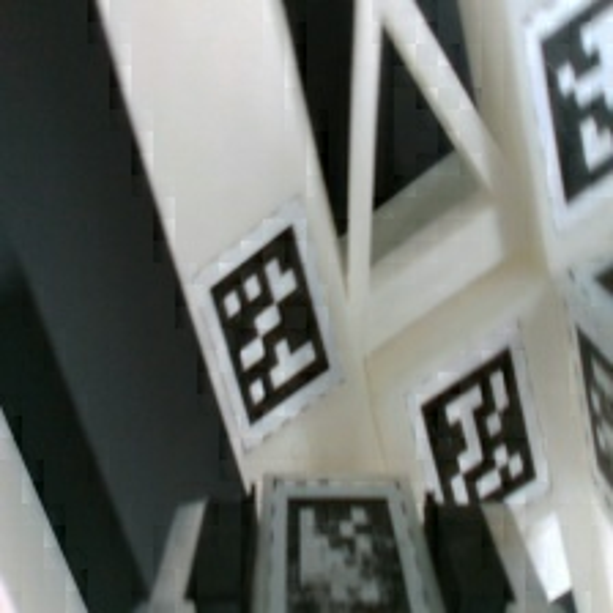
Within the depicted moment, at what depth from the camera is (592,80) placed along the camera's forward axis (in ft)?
0.271

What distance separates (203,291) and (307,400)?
0.026 meters

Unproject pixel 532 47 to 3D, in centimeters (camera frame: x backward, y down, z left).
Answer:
(-8.3, -2.7, -4.2)

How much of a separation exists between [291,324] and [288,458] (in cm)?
1.8

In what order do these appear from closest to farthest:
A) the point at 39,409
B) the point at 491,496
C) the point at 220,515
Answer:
the point at 220,515
the point at 491,496
the point at 39,409

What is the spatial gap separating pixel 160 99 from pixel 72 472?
0.164 metres

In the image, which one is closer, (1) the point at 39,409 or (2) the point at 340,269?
(2) the point at 340,269

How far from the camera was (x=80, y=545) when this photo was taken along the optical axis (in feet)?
0.705

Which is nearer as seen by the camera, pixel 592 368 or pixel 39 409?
pixel 592 368

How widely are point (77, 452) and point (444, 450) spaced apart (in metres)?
0.180

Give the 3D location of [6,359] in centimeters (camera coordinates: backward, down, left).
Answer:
(-20.4, 1.5, 14.3)

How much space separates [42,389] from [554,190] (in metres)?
0.213

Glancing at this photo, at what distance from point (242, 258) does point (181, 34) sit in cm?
2.7

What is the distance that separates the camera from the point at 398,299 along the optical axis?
0.324 ft

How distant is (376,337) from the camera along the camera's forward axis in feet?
0.329

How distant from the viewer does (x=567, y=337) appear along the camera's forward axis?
0.297 feet

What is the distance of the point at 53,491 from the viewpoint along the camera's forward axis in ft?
0.693

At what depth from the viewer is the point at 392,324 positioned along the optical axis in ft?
0.327

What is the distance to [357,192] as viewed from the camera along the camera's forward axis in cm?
9.6

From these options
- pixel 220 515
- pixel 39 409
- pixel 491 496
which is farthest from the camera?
pixel 39 409

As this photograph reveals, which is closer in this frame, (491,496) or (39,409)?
(491,496)

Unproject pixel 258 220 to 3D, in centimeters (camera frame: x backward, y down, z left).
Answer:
(-9.0, -1.0, 1.1)

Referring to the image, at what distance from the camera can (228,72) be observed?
0.279 ft
